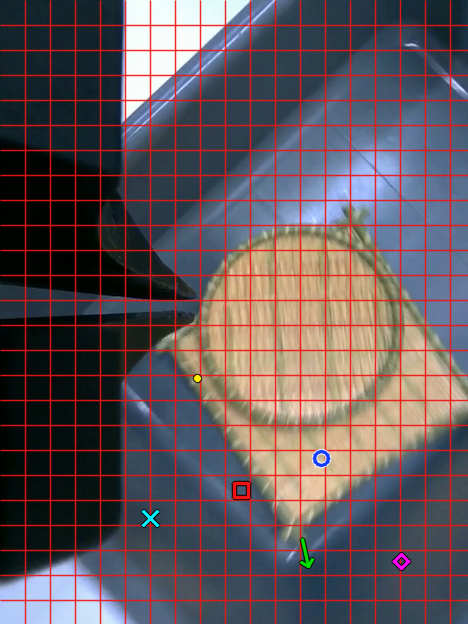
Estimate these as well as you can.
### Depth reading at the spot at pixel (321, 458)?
Approximately 356 millimeters

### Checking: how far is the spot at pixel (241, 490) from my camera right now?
Approximately 355 millimeters

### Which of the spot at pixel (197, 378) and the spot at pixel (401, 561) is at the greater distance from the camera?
The spot at pixel (197, 378)

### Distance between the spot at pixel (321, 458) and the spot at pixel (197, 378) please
Approximately 138 millimeters

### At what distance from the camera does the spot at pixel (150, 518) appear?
Approximately 274 millimeters

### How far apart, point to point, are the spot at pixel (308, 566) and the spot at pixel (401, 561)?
Approximately 89 millimeters

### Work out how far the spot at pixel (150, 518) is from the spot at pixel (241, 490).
Approximately 106 millimeters

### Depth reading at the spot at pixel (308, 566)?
Approximately 328 millimeters

